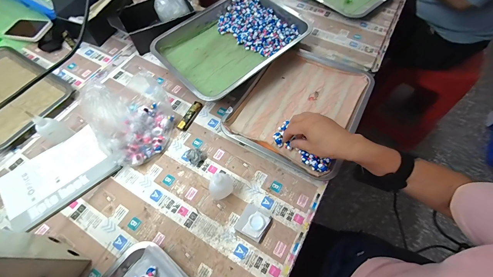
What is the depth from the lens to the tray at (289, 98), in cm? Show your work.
Edge pixels: (226, 112), (341, 162)
Actual span across the line of sight ≈ 28.9 cm
Span in the image = √((341 - 226)² + (162 - 112)²) = 125 px
Focal length ≈ 230 px
Distance from the camera = focal length · actual span / span in the image = 230 · 28.9 / 125 = 53.2 cm
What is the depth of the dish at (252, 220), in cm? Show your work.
Edge pixels: (259, 208), (243, 234)
Actual span across the line of sight ≈ 5.5 cm
Span in the image = √((259 - 243)² + (234 - 208)²) = 31 px
Distance from the camera = focal length · actual span / span in the image = 230 · 5.5 / 31 = 40.8 cm
